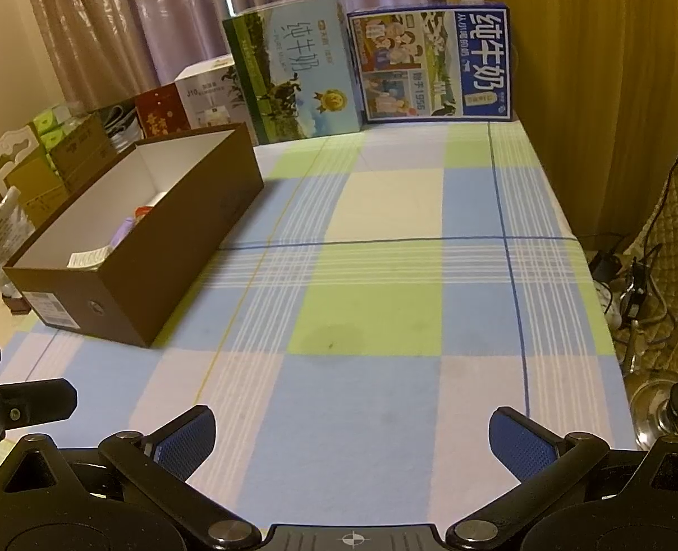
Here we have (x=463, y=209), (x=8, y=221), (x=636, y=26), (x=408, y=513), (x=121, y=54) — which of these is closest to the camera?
(x=408, y=513)

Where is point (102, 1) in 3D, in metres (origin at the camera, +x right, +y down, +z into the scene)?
(-1.045, -1.237, 1.346)

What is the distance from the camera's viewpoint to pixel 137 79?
156.8 centimetres

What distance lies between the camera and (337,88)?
27.61 inches

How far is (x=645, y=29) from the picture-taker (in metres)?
0.577

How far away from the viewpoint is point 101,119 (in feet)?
4.916

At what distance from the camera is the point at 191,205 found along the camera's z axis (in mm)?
496

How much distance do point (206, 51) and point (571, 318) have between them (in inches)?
67.65

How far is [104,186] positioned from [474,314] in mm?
599

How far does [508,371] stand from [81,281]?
0.427 m

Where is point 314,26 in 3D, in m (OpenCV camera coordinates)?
(-0.045, -0.424, 0.621)

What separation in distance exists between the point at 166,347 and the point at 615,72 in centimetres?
94.7

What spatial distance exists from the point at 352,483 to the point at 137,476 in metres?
0.252

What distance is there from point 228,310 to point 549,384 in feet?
1.114

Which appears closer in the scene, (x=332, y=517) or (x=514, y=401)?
(x=332, y=517)

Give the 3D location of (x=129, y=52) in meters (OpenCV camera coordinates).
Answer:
(-0.910, -0.988, 1.481)

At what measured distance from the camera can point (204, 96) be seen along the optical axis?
73.3cm

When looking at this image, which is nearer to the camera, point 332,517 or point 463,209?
point 332,517

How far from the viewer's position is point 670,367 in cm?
60.0

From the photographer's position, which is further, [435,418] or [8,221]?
[8,221]

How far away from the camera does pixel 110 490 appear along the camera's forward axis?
73 mm

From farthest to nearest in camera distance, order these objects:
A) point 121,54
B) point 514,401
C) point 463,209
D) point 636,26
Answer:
point 121,54 → point 636,26 → point 463,209 → point 514,401

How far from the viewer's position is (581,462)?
7.0 cm
